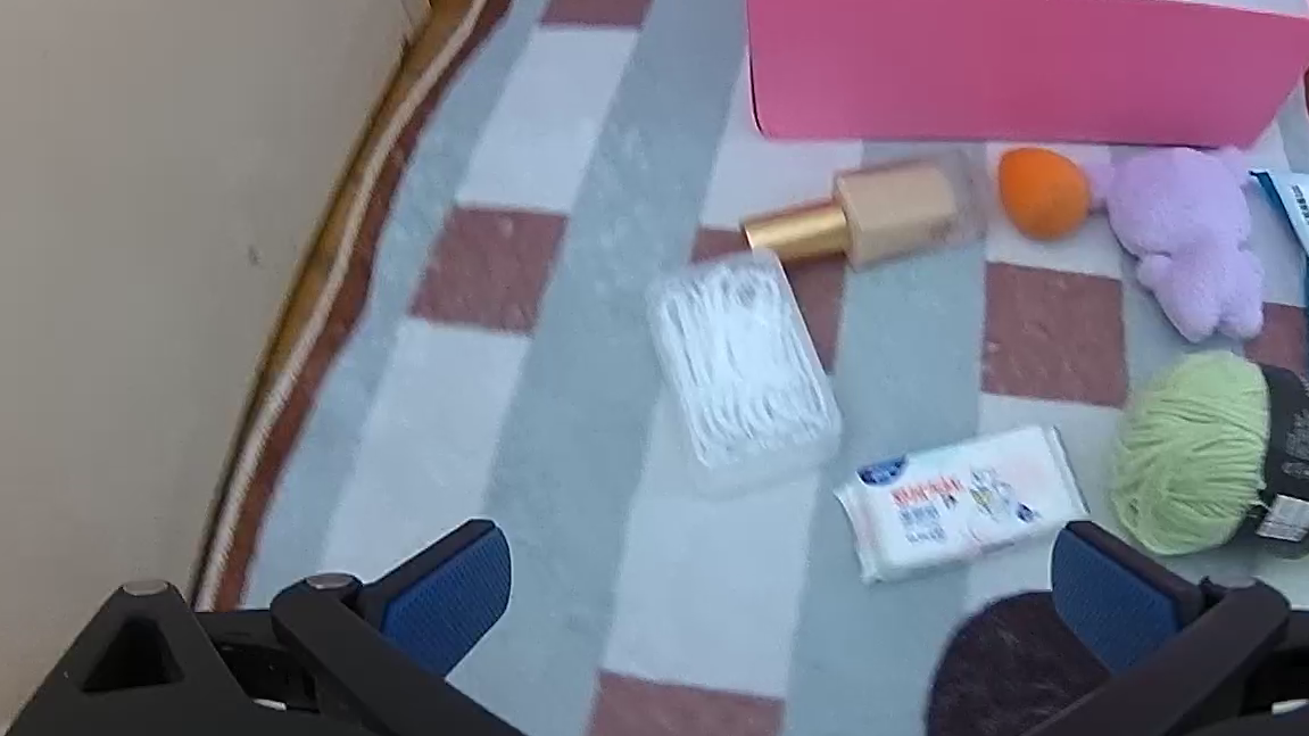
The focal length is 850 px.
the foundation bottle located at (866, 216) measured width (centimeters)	4.3
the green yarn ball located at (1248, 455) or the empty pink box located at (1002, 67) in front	green yarn ball
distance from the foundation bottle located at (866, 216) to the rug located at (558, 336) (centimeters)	14.7
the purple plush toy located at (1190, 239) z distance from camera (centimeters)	36.3
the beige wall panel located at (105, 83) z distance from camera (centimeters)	24.1
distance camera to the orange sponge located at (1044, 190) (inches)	14.8
